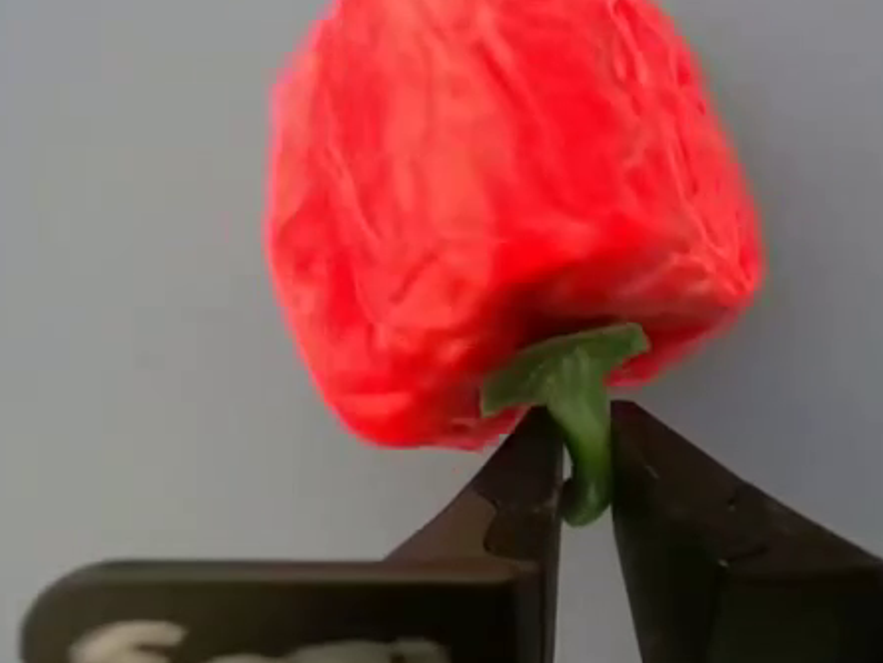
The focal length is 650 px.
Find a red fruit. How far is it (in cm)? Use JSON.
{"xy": [508, 202], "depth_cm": 7.9}
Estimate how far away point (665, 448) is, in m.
0.085
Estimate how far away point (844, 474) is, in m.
0.129
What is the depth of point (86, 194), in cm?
19.3
